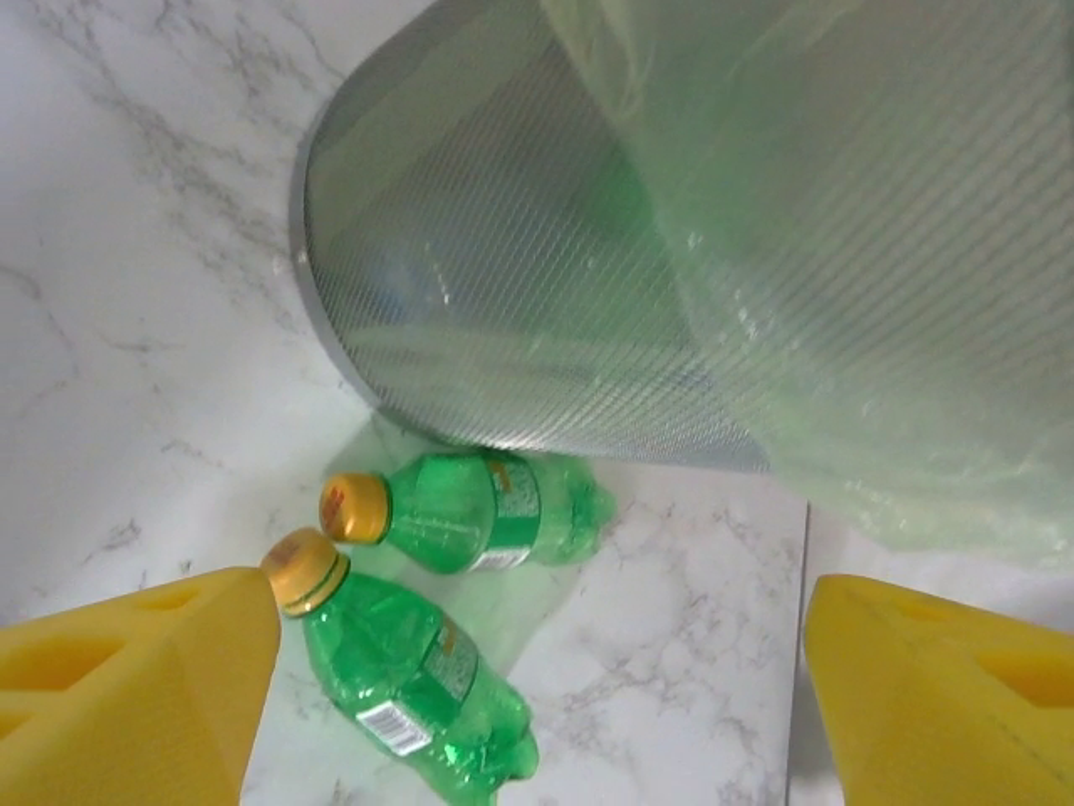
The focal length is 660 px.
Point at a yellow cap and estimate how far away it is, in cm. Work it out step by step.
Pixel: (353, 496)
Endpoints: (319, 508), (388, 508)
Size in pixels = 388 - 319 = 69 px
Real size: about 3.0 cm
Distance from the camera = focal length * real size / size in pixels = 660 * 3.0 / 69 = 28.7 cm
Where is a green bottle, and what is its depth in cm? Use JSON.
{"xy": [393, 662], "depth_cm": 26.0}
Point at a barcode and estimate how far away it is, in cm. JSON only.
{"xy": [390, 722], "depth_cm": 26.2}
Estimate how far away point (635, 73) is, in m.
0.141
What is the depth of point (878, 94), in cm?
10.7
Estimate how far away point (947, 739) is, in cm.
6.5
